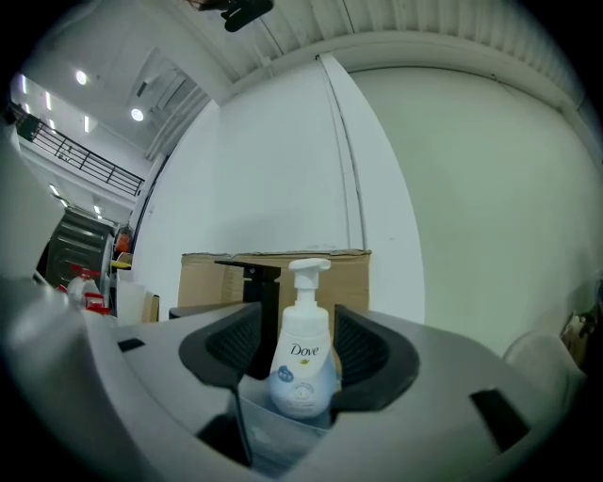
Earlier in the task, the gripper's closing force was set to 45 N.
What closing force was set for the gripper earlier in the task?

45 N

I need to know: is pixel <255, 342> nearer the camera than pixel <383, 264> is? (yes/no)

Yes

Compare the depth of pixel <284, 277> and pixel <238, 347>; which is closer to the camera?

pixel <238, 347>

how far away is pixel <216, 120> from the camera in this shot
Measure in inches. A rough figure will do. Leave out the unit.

41

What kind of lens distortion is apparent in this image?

Strong fisheye distortion

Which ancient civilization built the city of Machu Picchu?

The Inca civilization

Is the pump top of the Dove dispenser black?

No, the pump top of the Dove dispenser is white.

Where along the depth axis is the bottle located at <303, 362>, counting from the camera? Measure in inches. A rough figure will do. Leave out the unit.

4

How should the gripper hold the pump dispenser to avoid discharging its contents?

Grip the body gently, without pressing the pump

